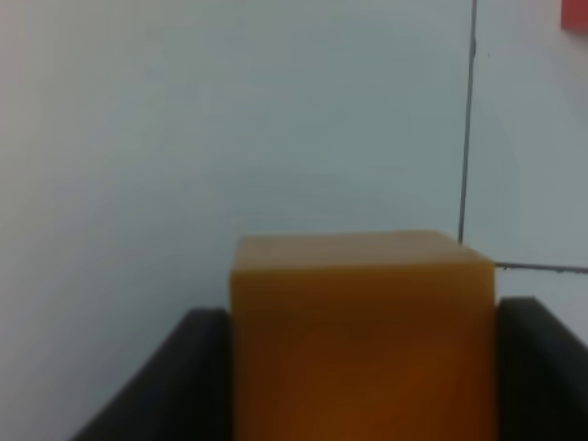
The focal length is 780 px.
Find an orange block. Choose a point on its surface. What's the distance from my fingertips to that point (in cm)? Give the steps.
Where the fingertips would meet: pixel (346, 341), depth ≈ 12.0 cm
Orange block: pixel (367, 339), depth ≈ 12.4 cm
Ahead = object depth − fingertip depth = 12.4 − 12.0 = 0.4 cm
Right of the fingertips ≈ 0.3 cm
Down from the fingertips ≈ 0.1 cm
Straight-line distance = √(ahead² + right² + down²) = √(0.4² + 0.3² + 0.1²) = 0.5 cm
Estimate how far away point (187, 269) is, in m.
0.292
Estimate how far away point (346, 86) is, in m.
0.321
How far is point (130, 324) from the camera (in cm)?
28.3
